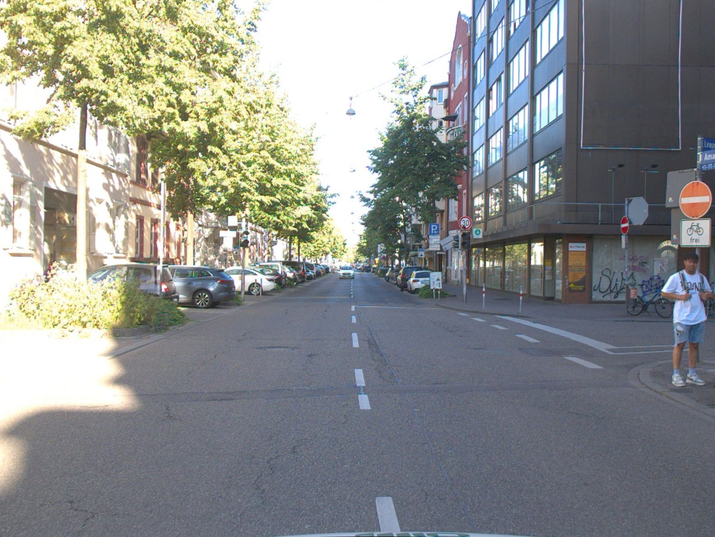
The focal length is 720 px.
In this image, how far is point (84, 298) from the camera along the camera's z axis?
15.5 metres

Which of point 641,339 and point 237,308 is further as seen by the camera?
point 237,308

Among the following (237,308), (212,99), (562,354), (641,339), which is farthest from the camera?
(212,99)

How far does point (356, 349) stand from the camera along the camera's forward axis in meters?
13.2

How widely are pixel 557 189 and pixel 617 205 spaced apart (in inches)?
108

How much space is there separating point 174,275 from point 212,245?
36.9 m

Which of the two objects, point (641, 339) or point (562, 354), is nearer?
point (562, 354)

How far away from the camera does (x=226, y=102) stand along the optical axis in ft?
92.5

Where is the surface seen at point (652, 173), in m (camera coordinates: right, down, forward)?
(12.05, -3.67, 29.19)

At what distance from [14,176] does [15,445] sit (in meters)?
20.4

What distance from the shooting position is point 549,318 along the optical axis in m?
22.0

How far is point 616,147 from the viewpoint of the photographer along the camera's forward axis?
2918 cm

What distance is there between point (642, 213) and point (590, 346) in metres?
11.1

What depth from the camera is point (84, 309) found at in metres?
15.4

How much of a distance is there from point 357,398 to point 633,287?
18033 mm

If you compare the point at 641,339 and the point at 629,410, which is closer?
the point at 629,410

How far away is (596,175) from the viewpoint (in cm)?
2921

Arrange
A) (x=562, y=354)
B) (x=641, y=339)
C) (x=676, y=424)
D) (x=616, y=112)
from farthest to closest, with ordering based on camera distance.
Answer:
(x=616, y=112) > (x=641, y=339) > (x=562, y=354) > (x=676, y=424)

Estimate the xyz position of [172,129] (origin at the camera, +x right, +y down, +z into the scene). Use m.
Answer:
(-6.82, -4.88, 26.75)

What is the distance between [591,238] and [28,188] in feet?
70.2

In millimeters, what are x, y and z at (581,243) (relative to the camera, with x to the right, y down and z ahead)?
(9158, -962, 29319)

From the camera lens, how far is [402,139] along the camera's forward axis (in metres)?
39.5

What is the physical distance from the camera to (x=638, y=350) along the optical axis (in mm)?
13655
